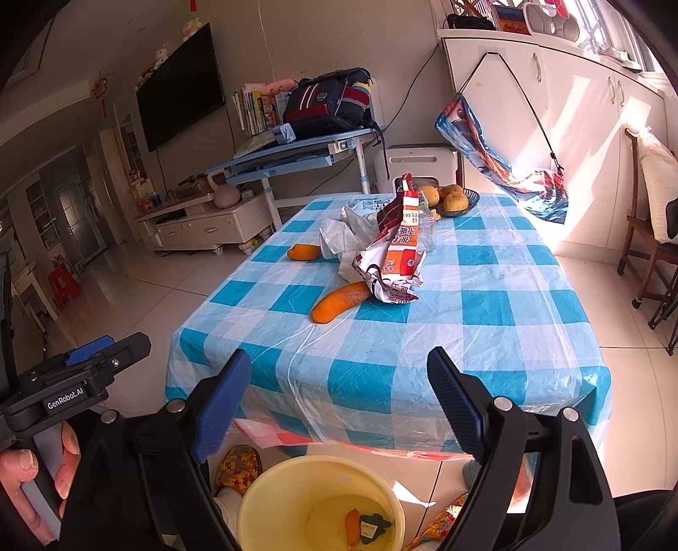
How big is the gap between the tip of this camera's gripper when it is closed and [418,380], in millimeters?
94

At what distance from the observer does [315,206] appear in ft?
2.01

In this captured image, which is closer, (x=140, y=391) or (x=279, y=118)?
(x=140, y=391)

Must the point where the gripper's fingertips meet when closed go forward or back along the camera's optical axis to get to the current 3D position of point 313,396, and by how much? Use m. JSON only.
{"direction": "forward", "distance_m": 0.100}

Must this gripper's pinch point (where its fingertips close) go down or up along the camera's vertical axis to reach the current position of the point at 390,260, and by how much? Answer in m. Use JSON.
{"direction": "up", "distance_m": 0.063}

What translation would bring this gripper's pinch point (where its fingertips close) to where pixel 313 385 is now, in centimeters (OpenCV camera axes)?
(-2.4, 5.4, 9.0)

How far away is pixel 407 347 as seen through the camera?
0.22m

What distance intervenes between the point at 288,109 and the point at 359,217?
0.85m

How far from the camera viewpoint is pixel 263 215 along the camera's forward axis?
152.4cm

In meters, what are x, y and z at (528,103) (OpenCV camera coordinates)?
(0.721, -0.689, 0.608)

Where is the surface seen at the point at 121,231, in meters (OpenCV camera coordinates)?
(-3.693, -0.901, 3.207)

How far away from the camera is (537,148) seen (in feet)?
2.28

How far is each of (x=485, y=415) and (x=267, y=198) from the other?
152.7cm

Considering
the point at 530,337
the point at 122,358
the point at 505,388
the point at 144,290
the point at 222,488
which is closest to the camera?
the point at 122,358

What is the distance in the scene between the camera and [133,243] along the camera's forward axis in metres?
2.90

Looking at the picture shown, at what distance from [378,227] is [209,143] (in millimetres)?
1903

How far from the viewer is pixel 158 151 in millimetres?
1846

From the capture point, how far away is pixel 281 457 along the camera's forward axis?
0.53 metres

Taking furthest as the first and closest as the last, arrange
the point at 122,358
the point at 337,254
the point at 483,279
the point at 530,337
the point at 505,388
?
the point at 337,254, the point at 483,279, the point at 530,337, the point at 505,388, the point at 122,358

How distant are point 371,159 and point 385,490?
1257mm

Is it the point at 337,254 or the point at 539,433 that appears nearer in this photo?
the point at 539,433

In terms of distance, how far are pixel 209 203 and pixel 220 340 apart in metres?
1.55

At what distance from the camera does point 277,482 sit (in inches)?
11.66

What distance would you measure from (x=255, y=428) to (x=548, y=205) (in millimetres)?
1196

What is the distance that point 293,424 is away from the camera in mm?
296

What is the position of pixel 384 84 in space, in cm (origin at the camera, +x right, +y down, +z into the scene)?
(22.1, -98.1, 99.5)

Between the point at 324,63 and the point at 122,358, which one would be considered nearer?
the point at 122,358
